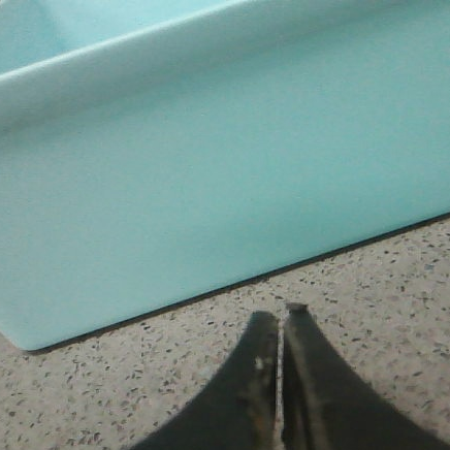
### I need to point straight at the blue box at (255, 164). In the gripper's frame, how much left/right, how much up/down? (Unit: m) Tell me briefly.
Shift 0.006 m to the left and 0.032 m up.

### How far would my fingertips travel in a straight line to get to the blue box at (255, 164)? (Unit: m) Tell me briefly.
That's about 0.077 m.

